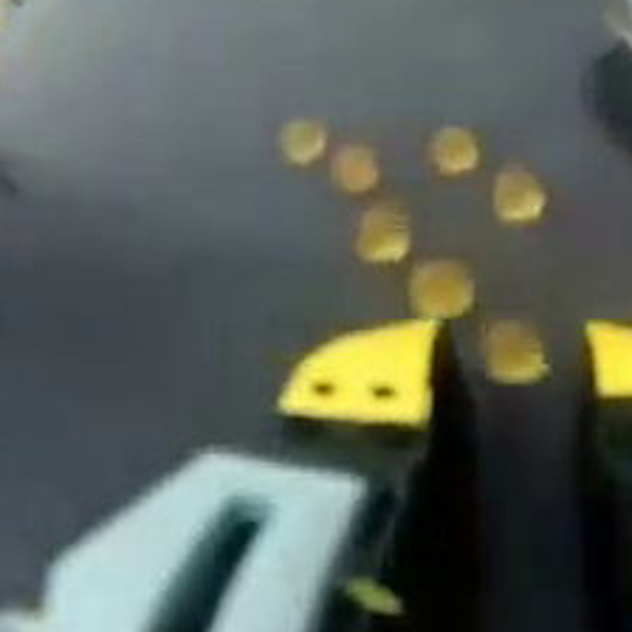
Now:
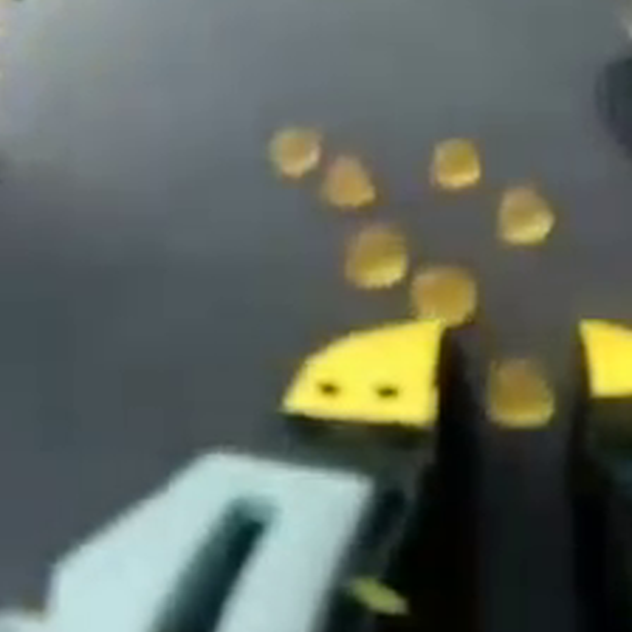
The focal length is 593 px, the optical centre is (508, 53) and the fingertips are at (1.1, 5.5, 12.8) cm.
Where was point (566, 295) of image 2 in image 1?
[559, 273]
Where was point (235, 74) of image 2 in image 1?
[238, 71]
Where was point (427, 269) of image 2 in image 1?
[425, 263]
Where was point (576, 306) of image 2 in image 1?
[568, 282]
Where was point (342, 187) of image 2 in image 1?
[348, 173]
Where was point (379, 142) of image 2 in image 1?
[382, 130]
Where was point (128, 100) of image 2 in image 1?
[133, 98]
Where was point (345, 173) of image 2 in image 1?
[350, 160]
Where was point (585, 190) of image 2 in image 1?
[574, 172]
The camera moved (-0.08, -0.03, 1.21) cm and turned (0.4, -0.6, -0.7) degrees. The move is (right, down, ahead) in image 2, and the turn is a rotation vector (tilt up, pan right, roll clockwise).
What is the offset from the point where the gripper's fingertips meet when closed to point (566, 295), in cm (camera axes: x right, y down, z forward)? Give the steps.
In image 1: (559, 273)
Lens distortion: too large to triangulate
Estimated depth: about 14.0 cm
Right of the camera: about 1.5 cm
Down from the camera: about 6.1 cm
From the fingertips = (right, down, depth) - fingertips = (1.5, 6.1, 14.0) - (1.1, 5.5, 12.8) = (0.4, 0.6, 1.2) cm
Is that point where the fingertips would close? maybe
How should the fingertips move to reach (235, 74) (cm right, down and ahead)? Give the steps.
In image 1: (238, 71)
Lens distortion: noticeable, but triangulation still works here
Corrected for the turn = (238, 71) rotated by (-0.4, 0.6, 0.7) degrees = (245, 72)
Parallax in x = 245 - 235 = 10 px
Pixels from centre = 245 - 508 = -263 px
Depth = (focal length * move right - pixels from centre * move ahead) / parallax = (593 * (-0.08) - (-263) * 1.21) / 10 = (-47.44 - (-318.23)) / 10 = 270.79 / 10 = 27.1 cm
Right of the camera: about -13.5 cm
Down from the camera: about 1.1 cm
From the fingertips = (right, down, depth) - fingertips = (-13.5, 1.1, 27.1) - (1.1, 5.5, 12.8) = (-14.6, -4.4, 14.3) cm
Is that point where the fingertips would close? no
